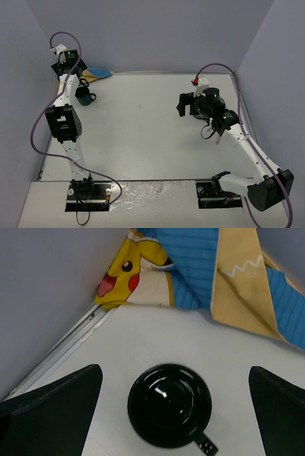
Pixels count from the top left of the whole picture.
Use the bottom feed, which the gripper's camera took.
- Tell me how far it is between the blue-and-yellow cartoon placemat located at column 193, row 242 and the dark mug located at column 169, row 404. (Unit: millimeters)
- 187 mm.
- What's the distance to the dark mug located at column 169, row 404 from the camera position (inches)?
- 10.6 in.
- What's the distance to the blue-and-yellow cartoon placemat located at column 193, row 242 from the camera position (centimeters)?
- 29.2 cm.
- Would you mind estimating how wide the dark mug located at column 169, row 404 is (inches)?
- 3.5 in.
